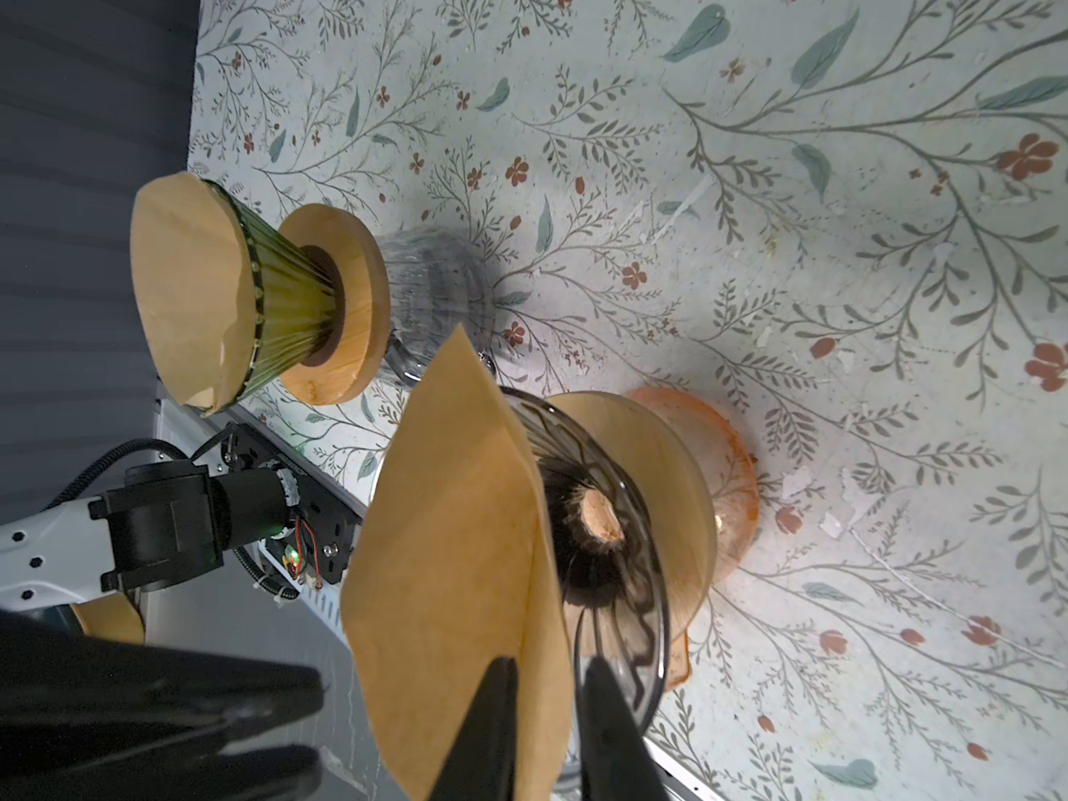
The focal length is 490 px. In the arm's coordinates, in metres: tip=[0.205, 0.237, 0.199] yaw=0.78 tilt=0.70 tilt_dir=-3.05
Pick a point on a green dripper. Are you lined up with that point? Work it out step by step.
Green dripper: at (285, 294)
Spot straight below the gripper: (569, 661)
Offset right in the picture ≈ -0.162 m
Offset up in the picture ≈ 0.090 m
Picture right, in the arm's axes = (cos(yaw), sin(yaw)) = (cos(0.78), sin(0.78)) = (0.711, 0.703)
Picture up, in the arm's axes = (-sin(yaw), cos(yaw)) = (-0.703, 0.711)
Move = offset right · picture right + offset up · picture up = -0.162 · (0.711, 0.703) + 0.090 · (-0.703, 0.711) = (-0.178, -0.050) m
Goal = tip + move = (0.205, 0.237) + (-0.178, -0.050) = (0.027, 0.187) m
Distance to move = √((-0.178)² + (-0.050)²) = 0.185 m
Lined up (within 0.02 m)? 0.185 ≥ 0.02, so no
